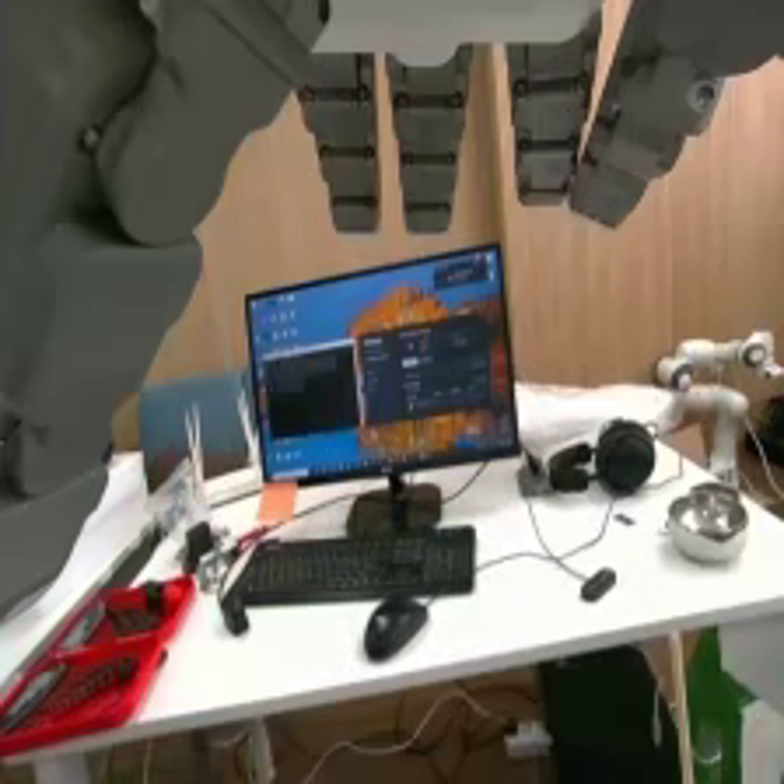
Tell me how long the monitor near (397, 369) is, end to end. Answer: 54.1 centimetres.
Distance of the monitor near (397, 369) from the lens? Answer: 98.5 centimetres.
